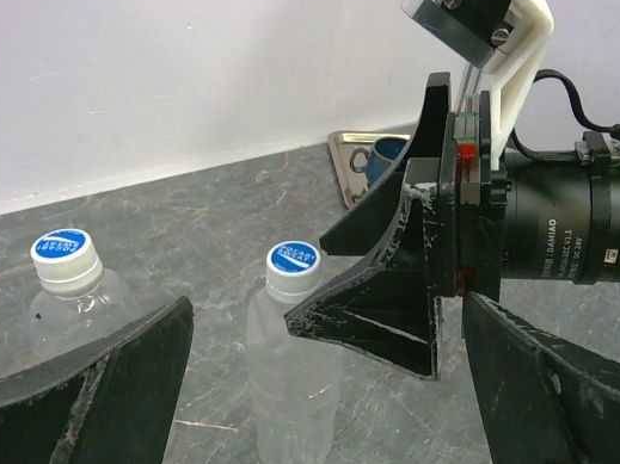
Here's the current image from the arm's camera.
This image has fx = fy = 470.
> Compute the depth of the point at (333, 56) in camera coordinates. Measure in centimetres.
77.7
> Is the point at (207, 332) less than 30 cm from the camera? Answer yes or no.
No
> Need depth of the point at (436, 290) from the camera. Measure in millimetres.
174
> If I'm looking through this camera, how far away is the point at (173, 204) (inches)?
25.4
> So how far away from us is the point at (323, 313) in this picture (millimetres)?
224
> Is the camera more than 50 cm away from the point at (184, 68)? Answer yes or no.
Yes
